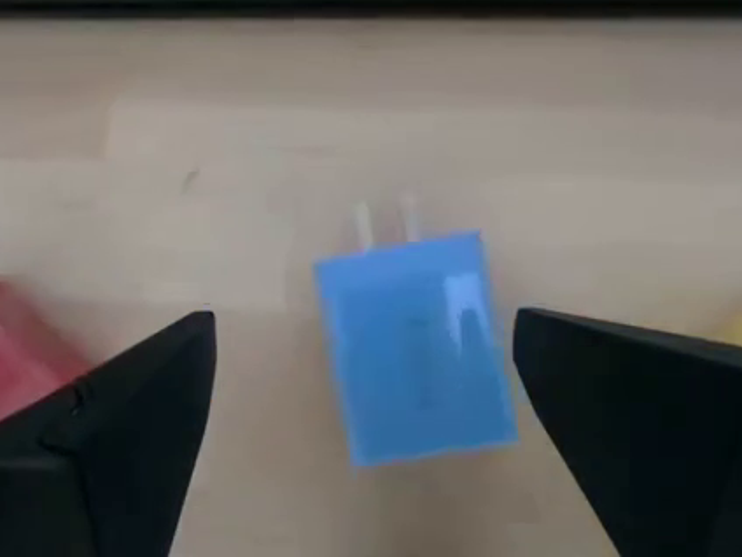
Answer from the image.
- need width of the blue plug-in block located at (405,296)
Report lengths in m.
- Probably around 0.043 m.
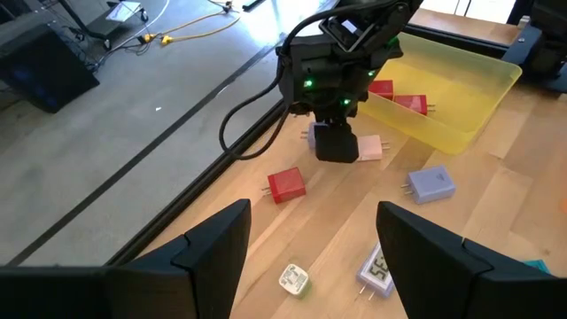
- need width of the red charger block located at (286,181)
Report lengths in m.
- Probably around 0.055 m.
